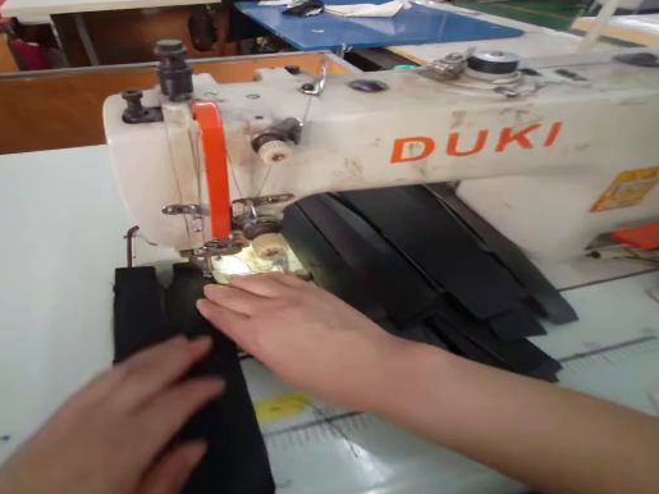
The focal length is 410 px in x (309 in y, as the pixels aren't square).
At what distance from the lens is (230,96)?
0.654 ft

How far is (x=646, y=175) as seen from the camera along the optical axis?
333mm

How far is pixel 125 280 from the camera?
1.086 feet

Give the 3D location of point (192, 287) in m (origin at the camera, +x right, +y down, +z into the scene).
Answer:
(-0.113, 0.044, 0.347)

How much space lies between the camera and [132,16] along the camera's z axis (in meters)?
1.693

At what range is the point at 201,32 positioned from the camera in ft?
4.720

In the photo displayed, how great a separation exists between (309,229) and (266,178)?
0.195m

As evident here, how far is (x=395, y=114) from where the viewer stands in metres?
0.212

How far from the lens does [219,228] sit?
0.202 m

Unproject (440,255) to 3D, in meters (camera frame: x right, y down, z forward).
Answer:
(0.088, 0.005, 0.379)

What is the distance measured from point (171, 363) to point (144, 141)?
0.175m

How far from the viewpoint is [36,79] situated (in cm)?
75.0

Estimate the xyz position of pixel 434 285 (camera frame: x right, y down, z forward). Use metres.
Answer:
(0.076, 0.034, 0.358)

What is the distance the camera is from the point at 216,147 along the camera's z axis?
0.155 metres
